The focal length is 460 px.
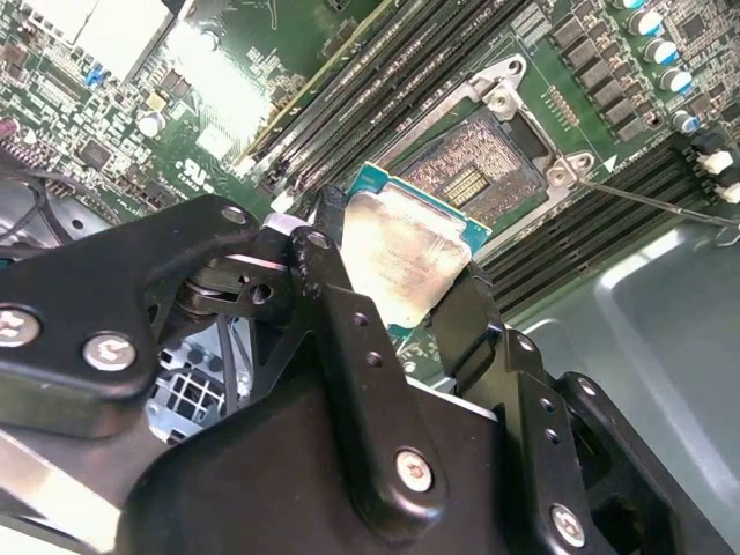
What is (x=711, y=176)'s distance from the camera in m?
0.199

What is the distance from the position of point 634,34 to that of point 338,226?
149mm

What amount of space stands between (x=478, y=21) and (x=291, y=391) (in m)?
0.165

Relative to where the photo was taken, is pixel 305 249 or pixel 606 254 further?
pixel 606 254

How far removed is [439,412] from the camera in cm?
8.5

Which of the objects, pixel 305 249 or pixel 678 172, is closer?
pixel 305 249

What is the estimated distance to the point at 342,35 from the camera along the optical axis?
180 millimetres

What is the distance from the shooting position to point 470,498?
70mm

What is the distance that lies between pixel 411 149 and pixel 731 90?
0.135 meters

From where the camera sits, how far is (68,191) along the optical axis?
22.2cm

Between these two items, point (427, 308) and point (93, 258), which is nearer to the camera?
point (93, 258)

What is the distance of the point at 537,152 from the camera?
0.205 meters

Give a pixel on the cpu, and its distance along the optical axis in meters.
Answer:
(407, 258), 0.143 meters

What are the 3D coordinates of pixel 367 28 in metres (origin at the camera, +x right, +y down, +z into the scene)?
(0.000, -0.096, 0.177)

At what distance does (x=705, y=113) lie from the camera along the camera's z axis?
0.196 m

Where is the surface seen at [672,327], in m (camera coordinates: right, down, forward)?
(0.135, 0.023, 0.202)

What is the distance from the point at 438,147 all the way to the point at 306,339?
13.9cm

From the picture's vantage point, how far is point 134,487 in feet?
0.180
